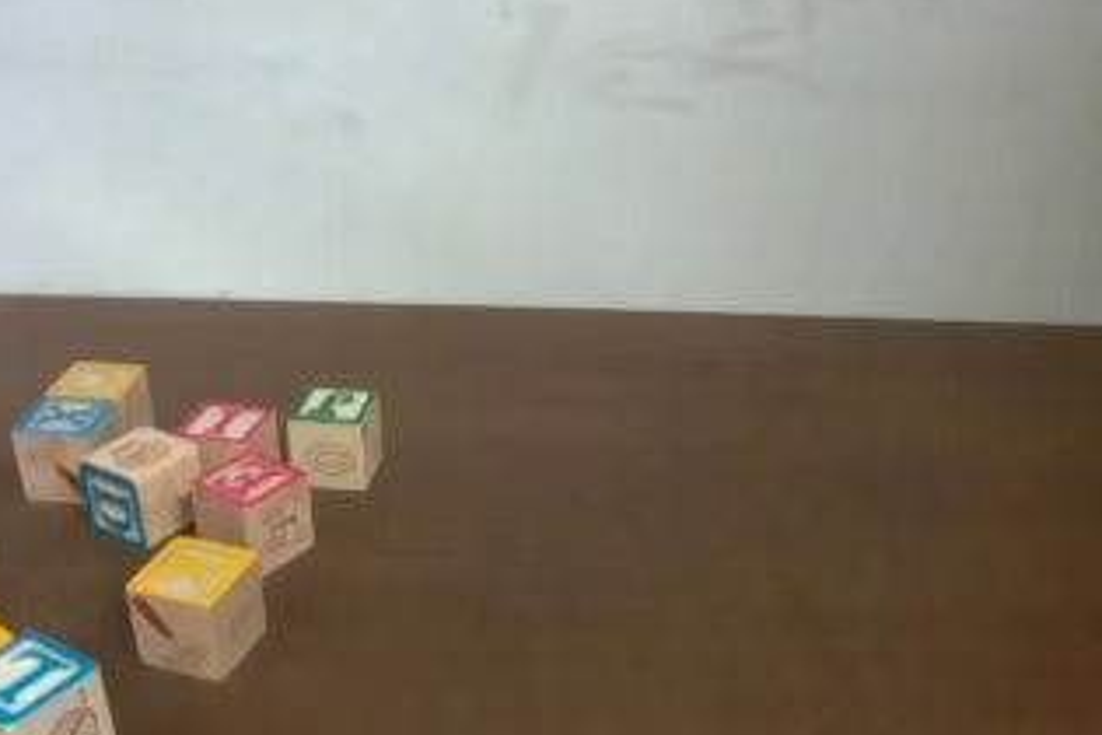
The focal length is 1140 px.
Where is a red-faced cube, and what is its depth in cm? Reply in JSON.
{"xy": [253, 495], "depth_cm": 39.5}
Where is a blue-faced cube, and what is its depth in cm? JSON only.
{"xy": [26, 701], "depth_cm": 30.2}
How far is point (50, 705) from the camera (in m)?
0.304
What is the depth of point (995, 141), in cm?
59.1
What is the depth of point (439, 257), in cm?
61.2
